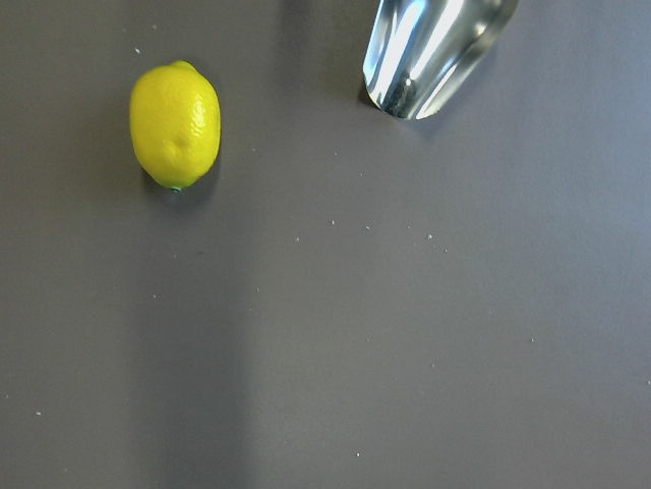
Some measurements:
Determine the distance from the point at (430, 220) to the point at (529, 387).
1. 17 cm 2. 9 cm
1. 17 cm
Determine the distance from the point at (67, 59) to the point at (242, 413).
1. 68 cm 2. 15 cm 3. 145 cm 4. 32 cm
4. 32 cm
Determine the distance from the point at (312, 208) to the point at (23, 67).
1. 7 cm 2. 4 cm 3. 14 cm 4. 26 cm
4. 26 cm
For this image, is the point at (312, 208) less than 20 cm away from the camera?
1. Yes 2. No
2. No
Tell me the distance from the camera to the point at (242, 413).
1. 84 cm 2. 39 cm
2. 39 cm
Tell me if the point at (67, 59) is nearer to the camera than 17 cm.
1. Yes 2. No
2. No
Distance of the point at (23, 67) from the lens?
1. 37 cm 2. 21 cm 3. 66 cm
1. 37 cm
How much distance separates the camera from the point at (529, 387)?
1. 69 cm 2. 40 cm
2. 40 cm
